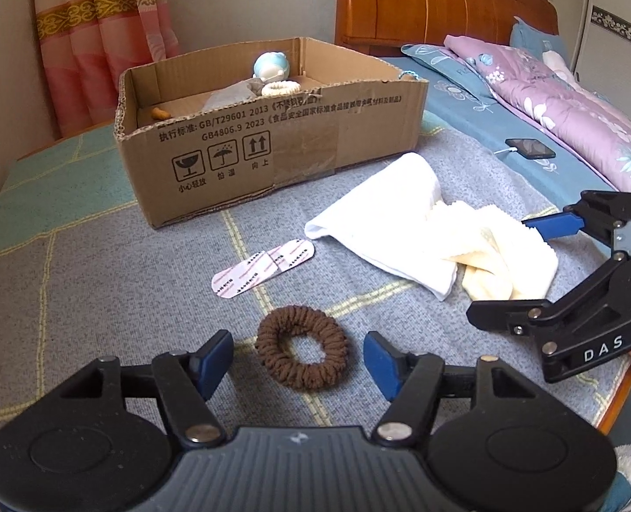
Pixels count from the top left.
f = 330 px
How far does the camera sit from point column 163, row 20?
61 centimeters.
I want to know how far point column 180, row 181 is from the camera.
The camera is 20 centimeters from point column 180, row 181.
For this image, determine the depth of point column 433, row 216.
Point column 433, row 216 sits about 22 centimeters away.
